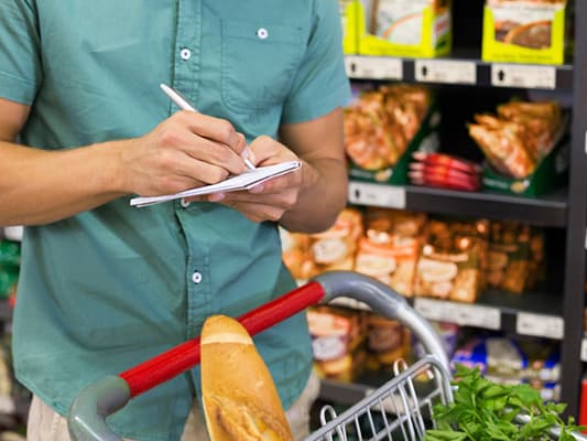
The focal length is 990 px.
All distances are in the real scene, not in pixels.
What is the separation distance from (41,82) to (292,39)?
37 centimetres

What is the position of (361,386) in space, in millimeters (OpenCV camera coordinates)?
(206, 500, 3005)

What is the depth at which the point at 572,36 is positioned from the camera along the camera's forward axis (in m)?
2.69

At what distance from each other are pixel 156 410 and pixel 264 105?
0.47m

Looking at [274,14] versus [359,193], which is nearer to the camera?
[274,14]

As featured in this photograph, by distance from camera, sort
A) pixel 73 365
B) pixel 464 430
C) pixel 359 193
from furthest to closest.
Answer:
pixel 359 193 → pixel 73 365 → pixel 464 430

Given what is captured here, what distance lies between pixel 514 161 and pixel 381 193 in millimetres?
387

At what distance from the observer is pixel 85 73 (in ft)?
4.35

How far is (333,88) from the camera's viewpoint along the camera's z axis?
159 cm

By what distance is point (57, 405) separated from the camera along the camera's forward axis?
1.40 metres

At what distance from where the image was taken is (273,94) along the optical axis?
4.84 feet

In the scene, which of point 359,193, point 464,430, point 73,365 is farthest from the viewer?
point 359,193

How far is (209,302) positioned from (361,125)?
5.00 ft

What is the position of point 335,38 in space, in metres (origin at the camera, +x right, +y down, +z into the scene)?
(0.07, -0.29, 1.57)

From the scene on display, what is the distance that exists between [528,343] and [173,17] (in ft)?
6.54

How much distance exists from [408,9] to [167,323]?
5.23 feet

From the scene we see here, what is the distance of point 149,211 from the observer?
4.59ft

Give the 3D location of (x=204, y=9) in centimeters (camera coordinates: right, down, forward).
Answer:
(-12, -29, 138)

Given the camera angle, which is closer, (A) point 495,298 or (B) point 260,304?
(B) point 260,304

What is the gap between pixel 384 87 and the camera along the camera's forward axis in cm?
305

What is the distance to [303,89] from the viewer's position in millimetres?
1552

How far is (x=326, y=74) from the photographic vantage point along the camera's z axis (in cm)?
157

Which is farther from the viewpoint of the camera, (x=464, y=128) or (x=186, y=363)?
(x=464, y=128)
